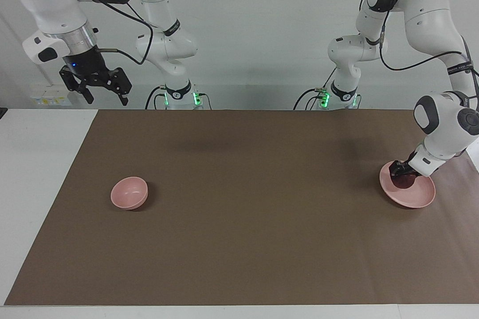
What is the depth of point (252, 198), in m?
0.977
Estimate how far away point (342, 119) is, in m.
1.207
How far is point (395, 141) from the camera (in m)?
1.136
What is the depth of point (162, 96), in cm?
135.5
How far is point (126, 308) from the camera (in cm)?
77.2
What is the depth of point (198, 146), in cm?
111.4
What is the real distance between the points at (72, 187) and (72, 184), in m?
0.012
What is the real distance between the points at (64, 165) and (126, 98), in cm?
57.0
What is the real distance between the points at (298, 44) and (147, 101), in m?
0.957
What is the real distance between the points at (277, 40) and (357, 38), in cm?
65.7
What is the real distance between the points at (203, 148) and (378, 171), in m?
0.690
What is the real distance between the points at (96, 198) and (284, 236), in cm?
67.5
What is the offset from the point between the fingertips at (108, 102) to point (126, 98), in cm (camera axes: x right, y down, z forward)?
5.6, -0.6, -2.0
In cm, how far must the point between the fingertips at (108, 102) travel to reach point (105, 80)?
8.9
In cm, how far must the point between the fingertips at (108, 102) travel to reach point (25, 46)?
20.7
